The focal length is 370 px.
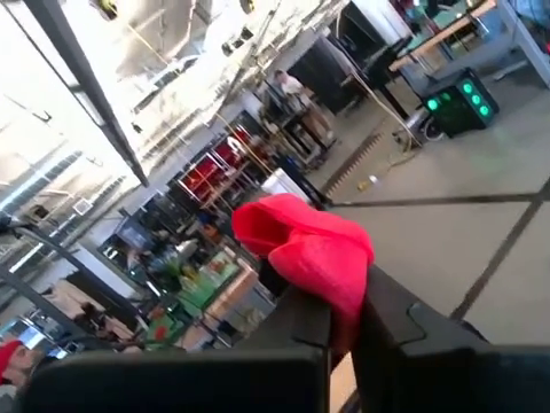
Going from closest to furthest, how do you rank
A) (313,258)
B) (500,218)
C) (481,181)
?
(313,258)
(500,218)
(481,181)

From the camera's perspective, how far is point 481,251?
1.986 m

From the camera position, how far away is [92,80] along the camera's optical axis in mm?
2781

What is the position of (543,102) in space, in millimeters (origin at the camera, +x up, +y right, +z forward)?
(770, 1994, 2596)

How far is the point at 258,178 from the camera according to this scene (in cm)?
479.6

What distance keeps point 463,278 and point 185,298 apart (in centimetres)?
150.0

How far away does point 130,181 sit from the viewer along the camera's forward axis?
432.0 cm

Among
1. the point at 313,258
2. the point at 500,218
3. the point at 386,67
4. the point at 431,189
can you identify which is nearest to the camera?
the point at 313,258

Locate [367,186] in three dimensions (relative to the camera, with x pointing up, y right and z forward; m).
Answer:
(0.227, 1.045, 4.142)

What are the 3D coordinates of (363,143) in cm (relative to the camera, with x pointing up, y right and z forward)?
(85.7, 122.2, 502.8)

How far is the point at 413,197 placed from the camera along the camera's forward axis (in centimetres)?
308.8

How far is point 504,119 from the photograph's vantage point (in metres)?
2.860

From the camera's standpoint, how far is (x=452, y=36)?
292.0 cm

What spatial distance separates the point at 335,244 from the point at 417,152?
400.4 cm

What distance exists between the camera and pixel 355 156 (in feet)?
16.412

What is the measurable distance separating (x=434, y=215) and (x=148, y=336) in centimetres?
205.6

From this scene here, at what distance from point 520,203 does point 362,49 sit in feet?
7.807

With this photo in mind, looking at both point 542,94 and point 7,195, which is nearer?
point 542,94

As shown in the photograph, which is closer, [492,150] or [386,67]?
[492,150]

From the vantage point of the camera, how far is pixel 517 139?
251.6 cm

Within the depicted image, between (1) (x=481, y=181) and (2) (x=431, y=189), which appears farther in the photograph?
(2) (x=431, y=189)

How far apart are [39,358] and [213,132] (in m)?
3.101

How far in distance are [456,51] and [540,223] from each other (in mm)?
1824
